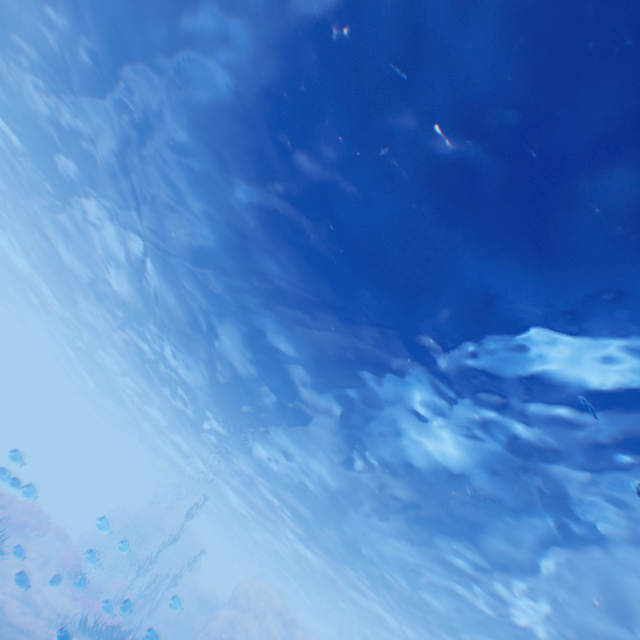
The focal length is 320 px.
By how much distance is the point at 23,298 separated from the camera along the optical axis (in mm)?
38375

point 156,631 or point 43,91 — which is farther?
point 43,91

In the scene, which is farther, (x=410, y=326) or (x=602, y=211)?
(x=410, y=326)

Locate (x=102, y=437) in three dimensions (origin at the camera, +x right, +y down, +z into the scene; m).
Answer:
(-50.72, 27.40, 74.62)

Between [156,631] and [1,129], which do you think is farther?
[1,129]

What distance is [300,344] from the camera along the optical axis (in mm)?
12312

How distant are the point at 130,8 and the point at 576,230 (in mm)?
12132

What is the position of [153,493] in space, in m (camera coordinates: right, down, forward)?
(-40.52, 42.22, 77.88)

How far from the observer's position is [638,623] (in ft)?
33.4

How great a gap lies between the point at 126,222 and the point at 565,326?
16918 mm

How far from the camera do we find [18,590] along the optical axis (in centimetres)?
1374

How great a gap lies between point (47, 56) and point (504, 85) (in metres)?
15.4

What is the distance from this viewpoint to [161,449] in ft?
133

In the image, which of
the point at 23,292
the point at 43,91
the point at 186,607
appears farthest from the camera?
the point at 23,292

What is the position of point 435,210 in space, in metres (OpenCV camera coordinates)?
(2.52, -2.39, 6.97)

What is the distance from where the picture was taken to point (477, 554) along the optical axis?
13.2 meters

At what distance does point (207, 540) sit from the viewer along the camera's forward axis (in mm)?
66562

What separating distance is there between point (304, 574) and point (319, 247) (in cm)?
3699

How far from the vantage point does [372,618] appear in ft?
90.0

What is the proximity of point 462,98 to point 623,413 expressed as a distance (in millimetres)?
7414

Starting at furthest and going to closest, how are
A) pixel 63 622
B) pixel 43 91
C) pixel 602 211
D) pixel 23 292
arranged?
pixel 23 292 → pixel 63 622 → pixel 43 91 → pixel 602 211

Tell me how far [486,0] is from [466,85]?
106 centimetres

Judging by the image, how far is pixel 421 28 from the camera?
5520mm
